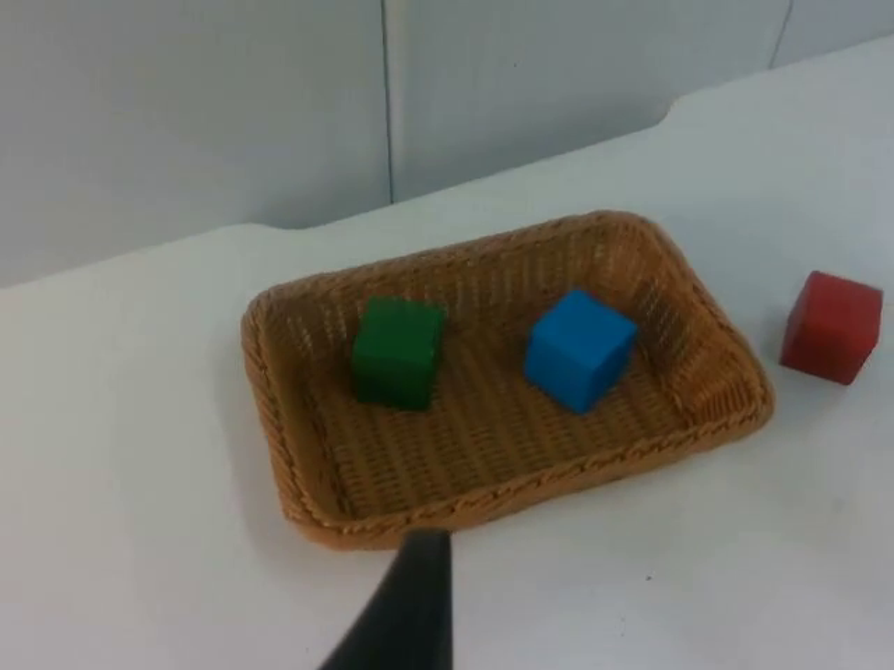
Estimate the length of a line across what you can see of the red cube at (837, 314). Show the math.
Physical size ≈ 6.8 cm
Edge pixels: (818, 376), (848, 280)
Size in pixels = sqrt((848 - 818)^2 + (376 - 280)^2) = 101 px
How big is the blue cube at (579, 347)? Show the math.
Physical size ≈ 6.7 cm
Edge pixels: (548, 394), (606, 308)
Size in pixels = sqrt((606 - 548)^2 + (394 - 308)^2) = 104 px
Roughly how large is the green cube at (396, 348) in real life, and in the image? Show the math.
Physical size ≈ 6.8 cm
Edge pixels: (386, 404), (406, 300)
Size in pixels = sqrt((406 - 386)^2 + (404 - 300)^2) = 106 px
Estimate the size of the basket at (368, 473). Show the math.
Physical size ≈ 29.1 cm
Edge pixels: (267, 433), (722, 315)
Size in pixels = sqrt((722 - 267)^2 + (433 - 315)^2) = 470 px
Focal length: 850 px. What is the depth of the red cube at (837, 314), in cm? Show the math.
Distance from the camera = focal length * physical size / size in pixels = 850 * 6.8 / 101 = 57.2 cm
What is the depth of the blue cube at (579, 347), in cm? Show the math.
Distance from the camera = focal length * physical size / size in pixels = 850 * 6.7 / 104 = 54.8 cm
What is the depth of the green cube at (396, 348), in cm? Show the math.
Distance from the camera = focal length * physical size / size in pixels = 850 * 6.8 / 106 = 54.5 cm
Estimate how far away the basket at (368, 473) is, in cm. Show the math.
Distance from the camera = focal length * physical size / size in pixels = 850 * 29.1 / 470 = 52.6 cm
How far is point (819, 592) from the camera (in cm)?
49.7
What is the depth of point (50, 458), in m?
0.542
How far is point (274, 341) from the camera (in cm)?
53.5
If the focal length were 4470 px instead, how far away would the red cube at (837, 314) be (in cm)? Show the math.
Distance from the camera = focal length * physical size / size in pixels = 4470 * 6.8 / 101 = 301.0 cm
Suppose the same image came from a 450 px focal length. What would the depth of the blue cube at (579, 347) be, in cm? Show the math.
Distance from the camera = focal length * physical size / size in pixels = 450 * 6.7 / 104 = 29.0 cm
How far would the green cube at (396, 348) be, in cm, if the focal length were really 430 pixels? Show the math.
Distance from the camera = focal length * physical size / size in pixels = 430 * 6.8 / 106 = 27.6 cm
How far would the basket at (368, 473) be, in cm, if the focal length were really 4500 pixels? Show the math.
Distance from the camera = focal length * physical size / size in pixels = 4500 * 29.1 / 470 = 278.6 cm
